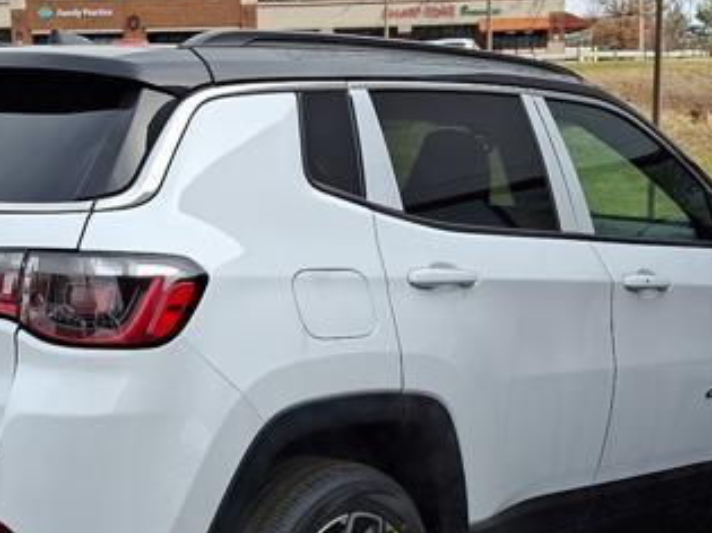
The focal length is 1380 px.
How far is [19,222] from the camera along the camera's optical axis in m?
2.96

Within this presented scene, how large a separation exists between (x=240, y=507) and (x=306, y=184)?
807 millimetres

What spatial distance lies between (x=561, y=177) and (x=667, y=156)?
731 millimetres

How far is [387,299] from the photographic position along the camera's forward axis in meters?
3.45

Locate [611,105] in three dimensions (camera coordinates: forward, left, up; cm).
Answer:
(465, -83, 52)

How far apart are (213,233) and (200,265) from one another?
0.37ft

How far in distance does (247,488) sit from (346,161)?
3.00 ft

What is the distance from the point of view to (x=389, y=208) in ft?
11.7

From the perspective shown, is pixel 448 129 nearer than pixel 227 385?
No

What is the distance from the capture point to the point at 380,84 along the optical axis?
378 centimetres

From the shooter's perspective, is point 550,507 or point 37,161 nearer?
point 37,161

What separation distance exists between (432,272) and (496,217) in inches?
18.5

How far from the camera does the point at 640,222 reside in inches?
183

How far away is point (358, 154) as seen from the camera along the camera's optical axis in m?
3.58

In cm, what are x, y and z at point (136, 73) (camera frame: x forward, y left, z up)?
(319, 51, 45)

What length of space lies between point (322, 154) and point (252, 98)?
0.77 ft

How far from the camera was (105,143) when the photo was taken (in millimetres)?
3129

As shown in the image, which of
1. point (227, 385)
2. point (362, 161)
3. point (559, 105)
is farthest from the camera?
point (559, 105)

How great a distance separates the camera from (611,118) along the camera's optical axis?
183 inches

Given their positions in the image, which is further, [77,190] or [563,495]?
[563,495]

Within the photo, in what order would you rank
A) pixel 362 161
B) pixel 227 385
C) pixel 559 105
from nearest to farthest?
1. pixel 227 385
2. pixel 362 161
3. pixel 559 105

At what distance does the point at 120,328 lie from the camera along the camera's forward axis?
287cm

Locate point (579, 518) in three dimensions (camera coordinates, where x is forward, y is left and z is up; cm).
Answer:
(421, -68, -76)
